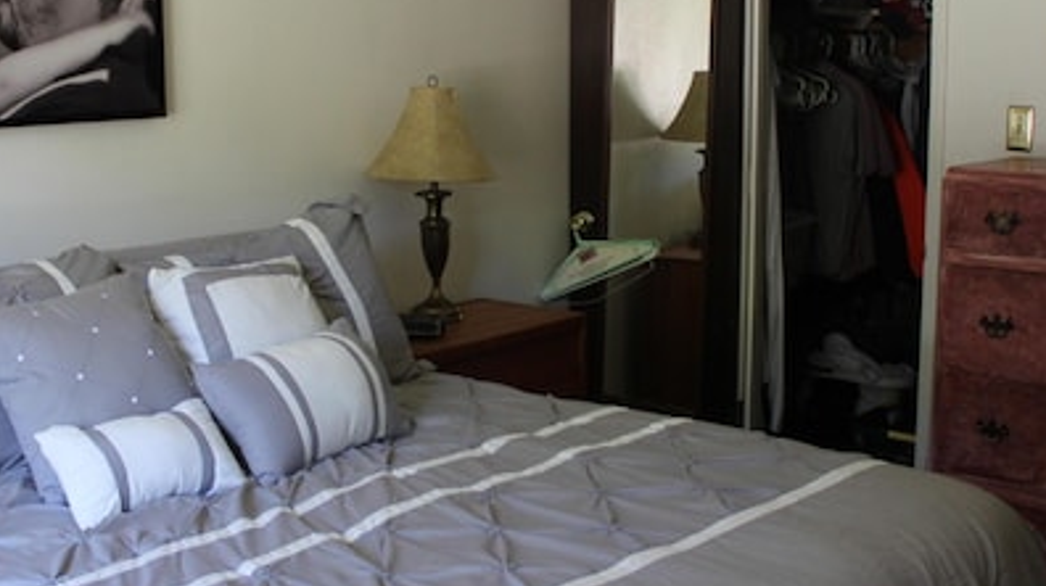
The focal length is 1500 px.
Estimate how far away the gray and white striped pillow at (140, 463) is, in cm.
258.4
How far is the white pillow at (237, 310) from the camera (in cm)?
301.8
